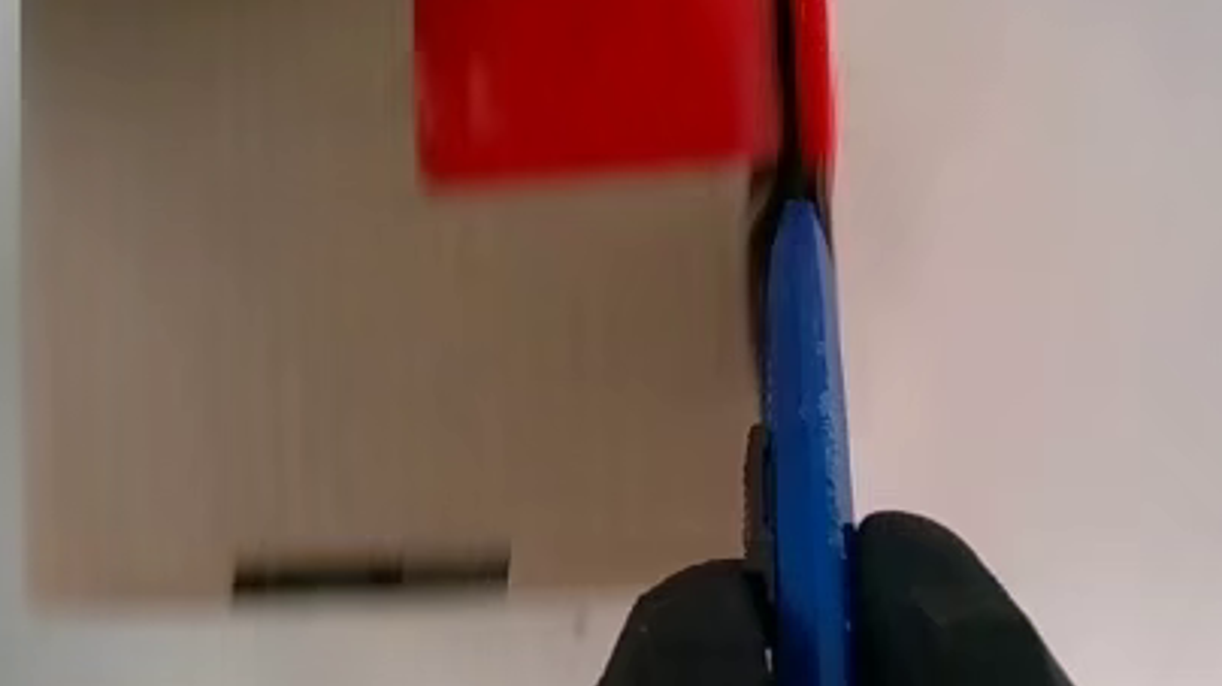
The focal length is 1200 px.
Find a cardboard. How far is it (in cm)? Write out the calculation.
Pixel: (313, 367)
Endpoints: (26, 237), (746, 230)
Size in the image = √((746 − 26)² + (237 − 230)²) = 720 px
Real size ≈ 7.5 cm
Depth = focal length × real size / size in the image = 1200 × 7.5 / 720 = 12.5 cm
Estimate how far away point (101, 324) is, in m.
0.122
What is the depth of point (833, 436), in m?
0.096
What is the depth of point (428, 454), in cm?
11.8
